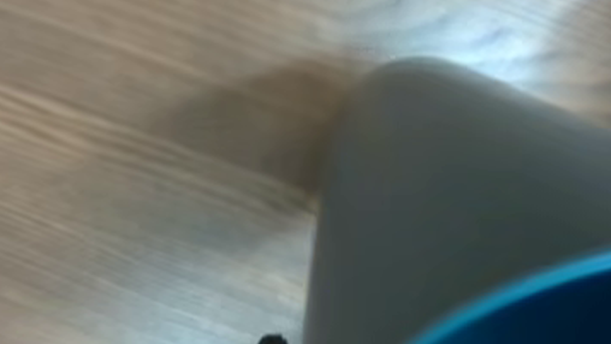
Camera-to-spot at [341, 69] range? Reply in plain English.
Roughly 12.2 inches from the viewpoint.

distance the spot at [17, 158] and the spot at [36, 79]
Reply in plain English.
approx 1.9 inches

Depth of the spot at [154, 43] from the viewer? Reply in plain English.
Roughly 12.2 inches from the viewpoint.

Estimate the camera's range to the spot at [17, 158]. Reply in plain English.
12.6 inches, roughly.

